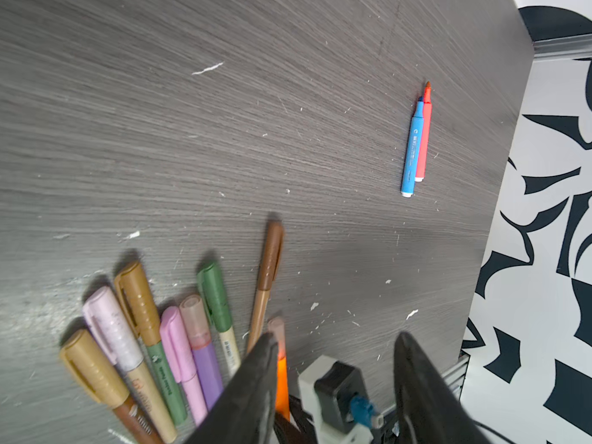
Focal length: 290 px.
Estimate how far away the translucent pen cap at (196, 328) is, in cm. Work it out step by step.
Actual size ≈ 3.9 cm
Opposite edges: (188, 296), (202, 347)
Size in pixels = √((202 − 188)² + (347 − 296)²) = 53 px
Depth = focal length × actual size ÷ size in pixels = 290 × 3.9 ÷ 53 = 21.3 cm
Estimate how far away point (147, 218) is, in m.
0.193
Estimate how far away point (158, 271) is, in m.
0.204
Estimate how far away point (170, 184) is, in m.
0.199
